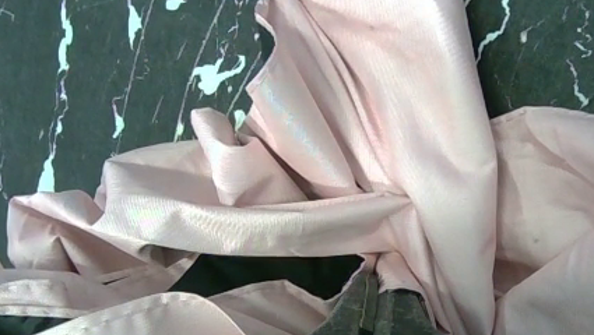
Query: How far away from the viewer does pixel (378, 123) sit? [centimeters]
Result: It's 14.5 centimetres away.
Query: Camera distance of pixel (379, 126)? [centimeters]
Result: 14.5 centimetres from the camera.
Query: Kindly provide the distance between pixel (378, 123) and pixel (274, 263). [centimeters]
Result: It's about 4.5 centimetres.
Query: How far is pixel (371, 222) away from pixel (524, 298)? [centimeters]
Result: They're about 3.9 centimetres apart.
